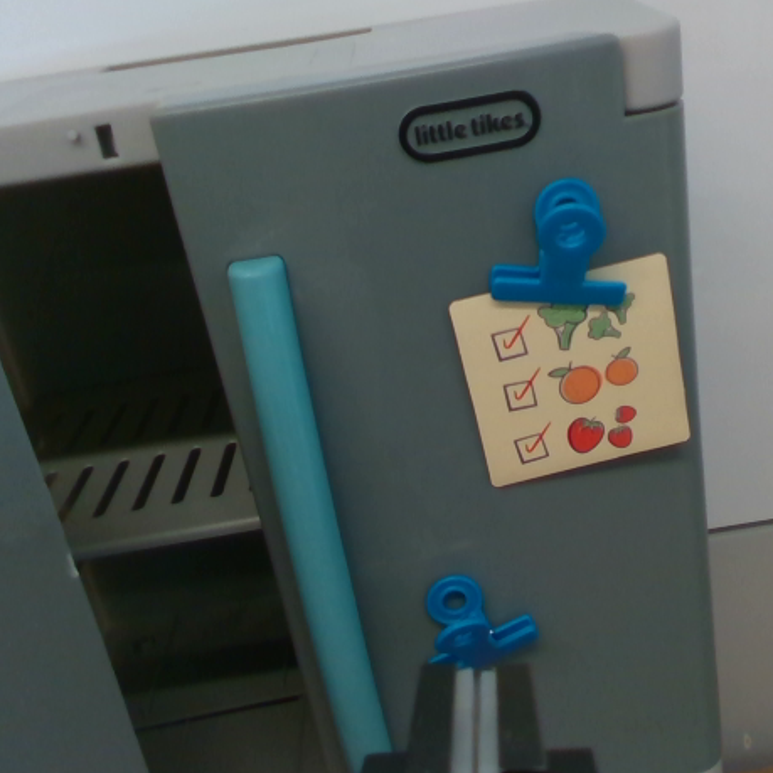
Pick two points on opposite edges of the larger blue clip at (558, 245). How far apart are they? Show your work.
Real size ~ 4.3 cm
Opposite edges: (558, 181), (558, 303)
Size in the image = 303 - 181 = 122 px
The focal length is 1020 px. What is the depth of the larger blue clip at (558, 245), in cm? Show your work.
Distance from the camera = focal length * real size / size in the image = 1020 * 4.3 / 122 = 36.0 cm
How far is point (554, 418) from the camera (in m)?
0.390
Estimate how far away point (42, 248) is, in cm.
60.5
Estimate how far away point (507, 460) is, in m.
0.394
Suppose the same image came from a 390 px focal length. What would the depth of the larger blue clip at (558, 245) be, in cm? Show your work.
Distance from the camera = focal length * real size / size in the image = 390 * 4.3 / 122 = 13.7 cm
